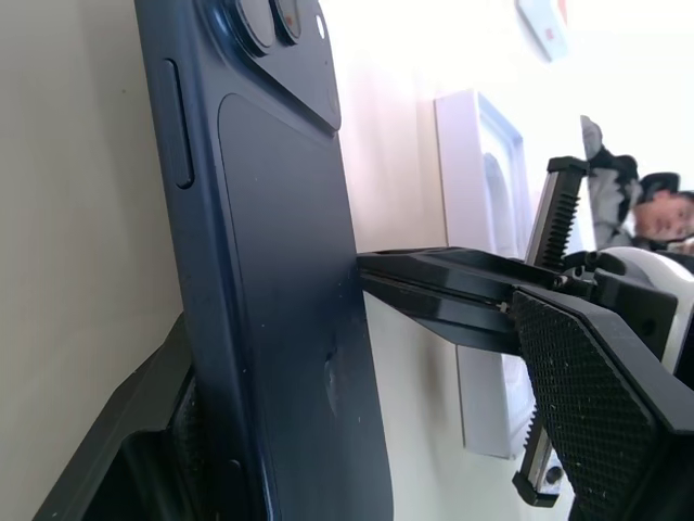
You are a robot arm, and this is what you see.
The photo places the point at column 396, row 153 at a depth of 7.0 in.
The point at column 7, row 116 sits 2.7 in from the camera.
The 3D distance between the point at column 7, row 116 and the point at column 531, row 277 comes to 5.5 in.
